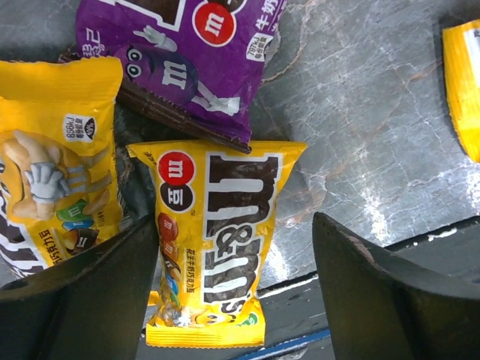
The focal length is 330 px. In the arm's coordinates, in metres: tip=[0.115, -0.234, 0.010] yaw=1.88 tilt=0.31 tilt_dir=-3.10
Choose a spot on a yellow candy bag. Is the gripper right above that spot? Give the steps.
Yellow candy bag: at (218, 184)
Where the gripper would land: (234, 221)
Error right in the image ≈ -0.007 m
Error up in the image ≈ 0.034 m
Image right, in the arm's axes = (cos(yaw), sin(yaw)) = (cos(1.88), sin(1.88)) = (-0.304, 0.953)
Image up, in the arm's axes = (-sin(yaw), cos(yaw)) = (-0.953, -0.304)
Move = error right * image right + error up * image up = -0.007 * (-0.304, 0.953) + 0.034 * (-0.953, -0.304) = (-0.030, -0.017) m
Goal = tip + move = (0.115, -0.234) + (-0.030, -0.017) = (0.085, -0.251) m
Distance to move = sqrt((-0.030)^2 + (-0.017)^2) = 0.034 m
Lined up (within 0.02 m)? 0.034 >= 0.02, so no
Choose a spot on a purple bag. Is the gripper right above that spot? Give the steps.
Purple bag: at (187, 44)
Where the gripper would land: (234, 221)
Error right in the image ≈ -0.013 m
Error up in the image ≈ 0.080 m
Image right, in the arm's axes = (cos(yaw), sin(yaw)) = (cos(1.88), sin(1.88)) = (-0.304, 0.953)
Image up, in the arm's axes = (-sin(yaw), cos(yaw)) = (-0.953, -0.304)
Move = error right * image right + error up * image up = -0.013 * (-0.304, 0.953) + 0.080 * (-0.953, -0.304) = (-0.072, -0.037) m
Goal = tip + move = (0.115, -0.234) + (-0.072, -0.037) = (0.043, -0.271) m
Distance to move = sqrt((-0.072)^2 + (-0.037)^2) = 0.081 m
Lined up (within 0.02 m)? 0.081 >= 0.02, so no
